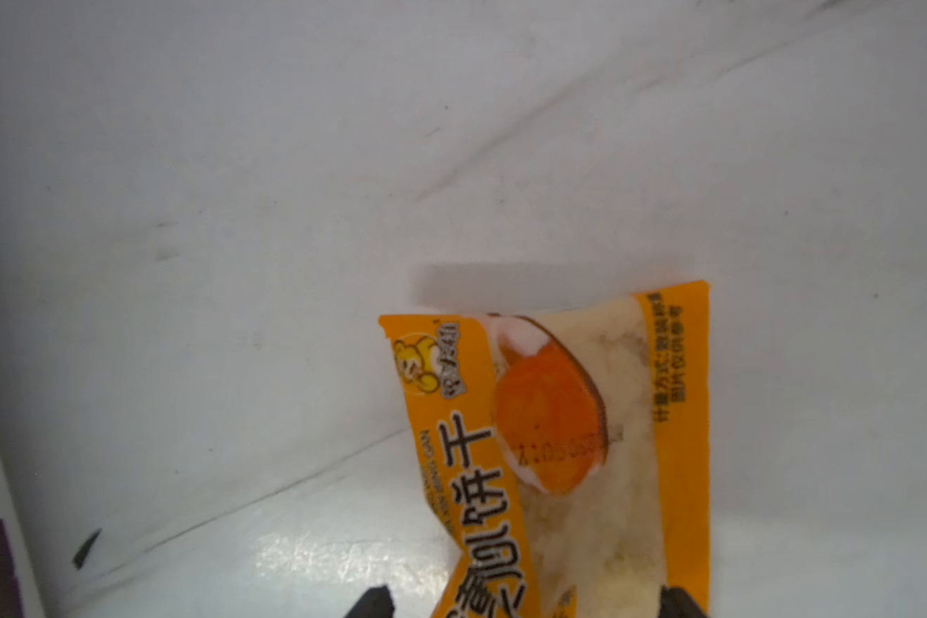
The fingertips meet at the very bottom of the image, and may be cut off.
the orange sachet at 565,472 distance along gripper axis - 0.8 in.
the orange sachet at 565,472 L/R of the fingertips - Right.
